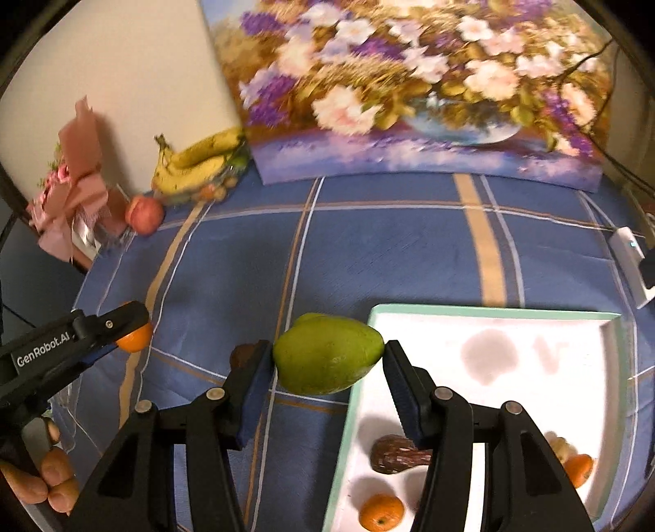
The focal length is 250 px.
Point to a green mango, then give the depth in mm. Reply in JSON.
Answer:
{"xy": [328, 358], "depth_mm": 95}

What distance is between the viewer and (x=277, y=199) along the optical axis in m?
0.344

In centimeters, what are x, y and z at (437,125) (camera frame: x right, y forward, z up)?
(14.1, 25.1, 19.7)

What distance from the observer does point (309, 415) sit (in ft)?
0.641

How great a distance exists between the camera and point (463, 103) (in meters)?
0.217

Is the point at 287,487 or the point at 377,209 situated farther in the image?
the point at 377,209

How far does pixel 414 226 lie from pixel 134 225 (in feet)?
1.609

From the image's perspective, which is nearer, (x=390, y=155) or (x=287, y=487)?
(x=287, y=487)

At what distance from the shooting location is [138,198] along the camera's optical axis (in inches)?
15.95

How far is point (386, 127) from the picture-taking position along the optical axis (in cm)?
27.2

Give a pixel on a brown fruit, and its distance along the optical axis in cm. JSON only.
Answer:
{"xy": [395, 454], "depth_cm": 14.0}

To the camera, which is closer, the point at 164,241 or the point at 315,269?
the point at 315,269

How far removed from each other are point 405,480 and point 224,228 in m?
0.370

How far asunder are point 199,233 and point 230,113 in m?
0.221

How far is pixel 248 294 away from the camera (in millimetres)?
270

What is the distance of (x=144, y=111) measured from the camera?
0.320 meters

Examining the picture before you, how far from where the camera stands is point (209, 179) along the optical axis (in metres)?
0.350

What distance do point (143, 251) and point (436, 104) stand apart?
0.534 metres

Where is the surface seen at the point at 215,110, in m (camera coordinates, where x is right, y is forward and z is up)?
(-0.196, 0.339, 0.302)

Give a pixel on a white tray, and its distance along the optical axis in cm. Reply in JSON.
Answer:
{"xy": [491, 311], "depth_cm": 17.6}

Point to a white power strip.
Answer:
(633, 262)
